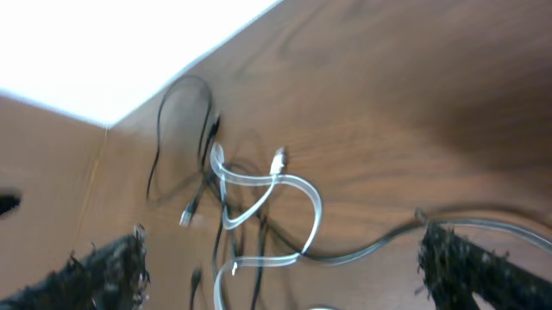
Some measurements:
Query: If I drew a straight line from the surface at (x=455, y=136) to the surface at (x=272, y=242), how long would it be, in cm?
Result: approximately 19.5 cm
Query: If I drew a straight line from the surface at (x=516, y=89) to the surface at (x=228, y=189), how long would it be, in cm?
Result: approximately 30.6 cm
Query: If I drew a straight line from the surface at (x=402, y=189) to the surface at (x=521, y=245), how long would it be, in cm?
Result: approximately 7.6 cm
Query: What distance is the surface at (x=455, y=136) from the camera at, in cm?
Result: approximately 20.4 cm
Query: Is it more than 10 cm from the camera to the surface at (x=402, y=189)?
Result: yep
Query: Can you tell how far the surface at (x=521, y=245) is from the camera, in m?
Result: approximately 0.163 m
